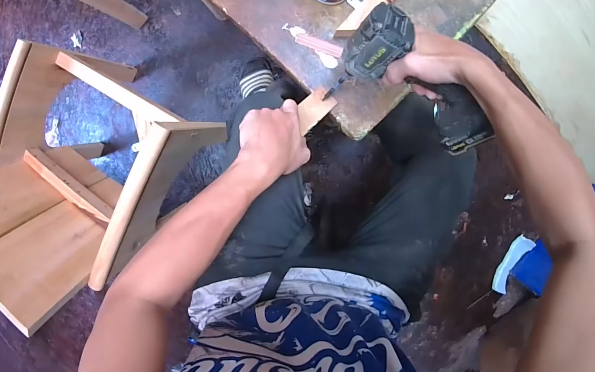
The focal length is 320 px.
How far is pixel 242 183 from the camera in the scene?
0.37m

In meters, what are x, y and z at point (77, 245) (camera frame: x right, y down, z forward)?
(-0.478, 0.137, 0.583)

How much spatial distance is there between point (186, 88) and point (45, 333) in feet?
5.57

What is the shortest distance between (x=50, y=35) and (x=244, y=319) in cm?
149.9

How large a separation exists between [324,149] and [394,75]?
718mm

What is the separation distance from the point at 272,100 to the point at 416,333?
3.814 ft

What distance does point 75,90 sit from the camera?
106.3 cm

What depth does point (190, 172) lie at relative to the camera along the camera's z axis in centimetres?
107.5

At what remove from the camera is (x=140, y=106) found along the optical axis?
0.65m

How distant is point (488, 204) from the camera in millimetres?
1113

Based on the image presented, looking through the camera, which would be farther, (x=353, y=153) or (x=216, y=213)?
(x=353, y=153)

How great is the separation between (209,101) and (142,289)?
862 millimetres

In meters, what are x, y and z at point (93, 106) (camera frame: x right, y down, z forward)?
(-0.804, -0.316, 1.070)

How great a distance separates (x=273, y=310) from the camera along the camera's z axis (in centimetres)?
40.6

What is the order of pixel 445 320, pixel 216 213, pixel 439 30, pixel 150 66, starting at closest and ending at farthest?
pixel 216 213, pixel 439 30, pixel 150 66, pixel 445 320

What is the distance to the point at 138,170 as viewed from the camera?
502 mm

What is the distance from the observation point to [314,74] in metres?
0.52

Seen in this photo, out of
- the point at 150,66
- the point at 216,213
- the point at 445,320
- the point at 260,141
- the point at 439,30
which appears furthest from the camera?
the point at 445,320

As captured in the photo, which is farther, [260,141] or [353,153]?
[353,153]

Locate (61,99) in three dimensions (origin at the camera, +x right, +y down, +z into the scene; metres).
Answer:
(-0.998, -0.368, 1.072)

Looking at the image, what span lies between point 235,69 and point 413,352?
1359mm

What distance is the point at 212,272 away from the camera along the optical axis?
0.52 metres
